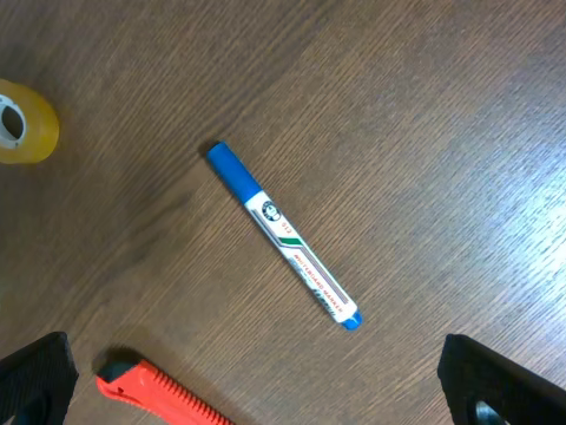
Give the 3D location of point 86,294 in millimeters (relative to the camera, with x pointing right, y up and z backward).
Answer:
(-141, -59, -266)

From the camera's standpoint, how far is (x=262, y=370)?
0.851 ft

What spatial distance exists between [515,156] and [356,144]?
0.294 feet

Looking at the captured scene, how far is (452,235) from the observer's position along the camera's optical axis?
0.772 ft

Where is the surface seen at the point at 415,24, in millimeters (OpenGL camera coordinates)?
(75, 107, -222)

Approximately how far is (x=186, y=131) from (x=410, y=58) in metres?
0.142

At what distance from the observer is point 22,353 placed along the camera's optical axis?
75mm

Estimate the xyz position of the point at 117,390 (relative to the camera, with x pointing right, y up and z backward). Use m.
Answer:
(-0.115, -0.123, -0.258)

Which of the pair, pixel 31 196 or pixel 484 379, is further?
pixel 31 196

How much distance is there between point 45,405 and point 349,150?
0.645 feet

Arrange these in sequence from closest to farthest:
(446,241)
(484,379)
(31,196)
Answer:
(484,379)
(446,241)
(31,196)

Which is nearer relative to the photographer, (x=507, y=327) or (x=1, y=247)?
(x=507, y=327)

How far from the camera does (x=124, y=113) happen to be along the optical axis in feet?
0.806

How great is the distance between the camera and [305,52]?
22.9 cm

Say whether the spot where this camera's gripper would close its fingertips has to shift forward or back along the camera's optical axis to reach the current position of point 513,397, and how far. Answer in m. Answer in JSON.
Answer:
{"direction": "back", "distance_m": 0.023}

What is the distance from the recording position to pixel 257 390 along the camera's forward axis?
26.2 cm

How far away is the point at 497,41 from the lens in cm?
21.9

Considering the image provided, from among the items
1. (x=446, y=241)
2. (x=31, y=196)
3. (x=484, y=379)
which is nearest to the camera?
(x=484, y=379)

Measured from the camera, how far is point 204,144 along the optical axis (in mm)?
243

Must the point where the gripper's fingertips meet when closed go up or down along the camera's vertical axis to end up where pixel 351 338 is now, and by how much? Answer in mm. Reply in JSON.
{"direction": "down", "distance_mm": 46}

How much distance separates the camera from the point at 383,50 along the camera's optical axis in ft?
0.738

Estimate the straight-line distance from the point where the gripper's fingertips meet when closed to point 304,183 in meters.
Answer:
0.156

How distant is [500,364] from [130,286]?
0.781ft

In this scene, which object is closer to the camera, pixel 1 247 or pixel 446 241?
pixel 446 241

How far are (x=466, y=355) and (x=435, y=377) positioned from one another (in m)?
0.185

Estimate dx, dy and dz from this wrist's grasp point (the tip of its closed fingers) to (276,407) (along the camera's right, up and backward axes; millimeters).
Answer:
(1, -99, -167)

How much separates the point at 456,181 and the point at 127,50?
0.722ft
